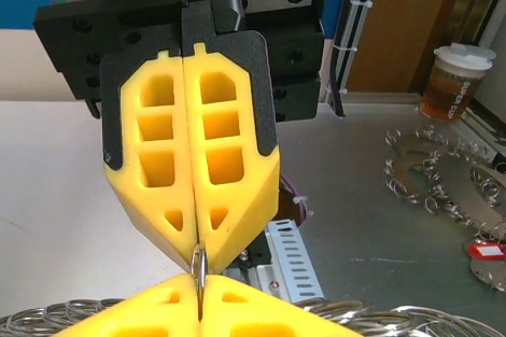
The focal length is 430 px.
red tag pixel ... (488, 251)
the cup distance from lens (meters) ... 0.763
